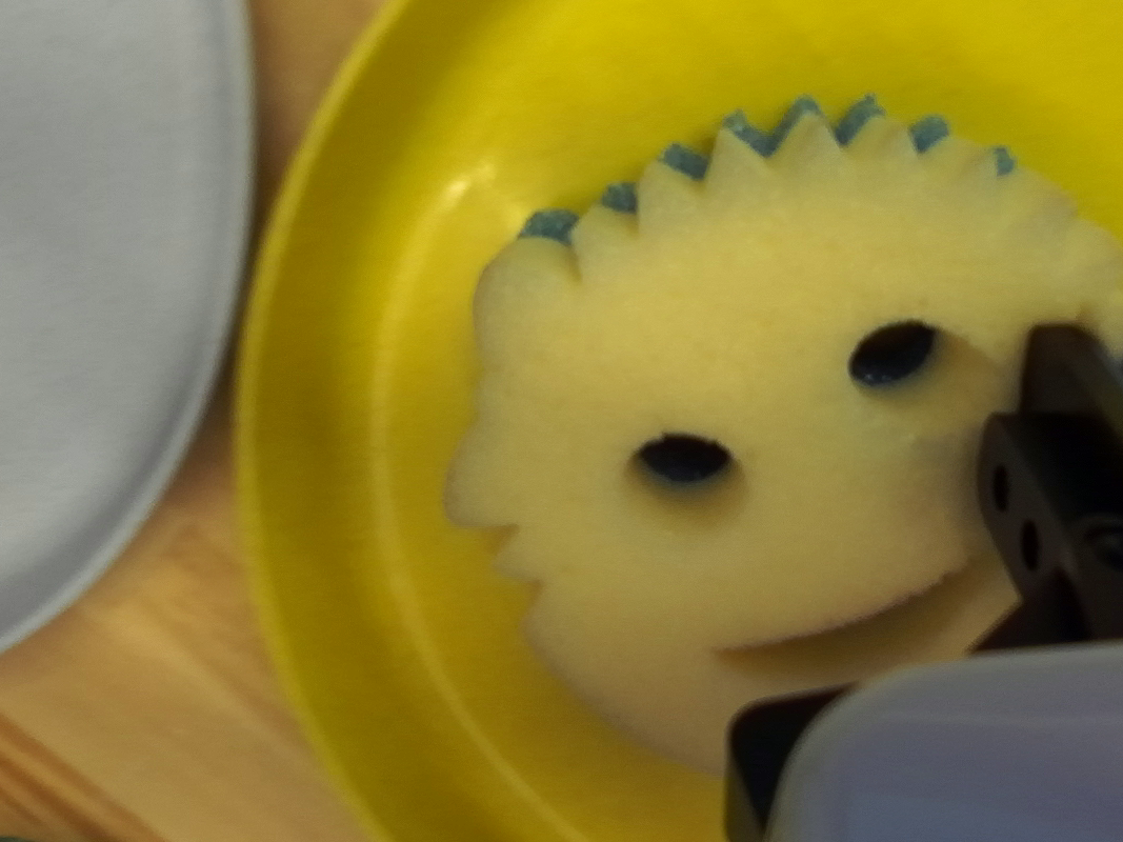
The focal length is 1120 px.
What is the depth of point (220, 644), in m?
0.234
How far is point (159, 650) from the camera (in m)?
0.236
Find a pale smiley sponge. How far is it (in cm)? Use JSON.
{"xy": [770, 289], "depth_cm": 14.9}
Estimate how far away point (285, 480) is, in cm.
19.4
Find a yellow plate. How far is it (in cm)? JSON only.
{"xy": [372, 459], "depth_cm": 20.7}
